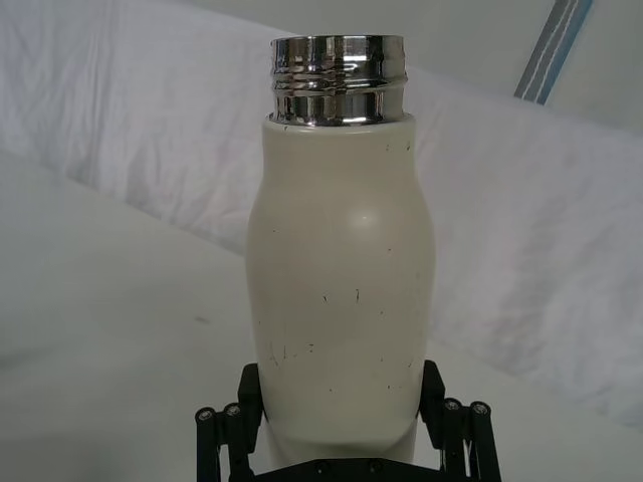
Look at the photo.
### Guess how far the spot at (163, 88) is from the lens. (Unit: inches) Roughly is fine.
24in

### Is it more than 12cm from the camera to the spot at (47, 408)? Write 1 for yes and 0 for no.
1

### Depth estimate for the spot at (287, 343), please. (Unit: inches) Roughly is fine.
5in

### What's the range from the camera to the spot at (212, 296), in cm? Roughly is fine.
47cm

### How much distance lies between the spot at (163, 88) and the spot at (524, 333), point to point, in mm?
648mm

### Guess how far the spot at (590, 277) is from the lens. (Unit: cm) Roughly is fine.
49cm

